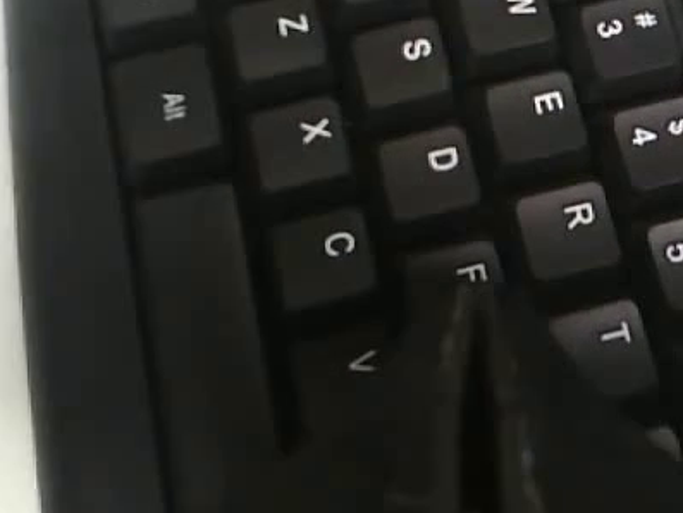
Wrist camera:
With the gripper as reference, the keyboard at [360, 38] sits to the left.
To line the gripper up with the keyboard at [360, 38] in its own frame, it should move 2 cm to the left and 4 cm up.
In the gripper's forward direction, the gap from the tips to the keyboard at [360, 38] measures 4 cm.
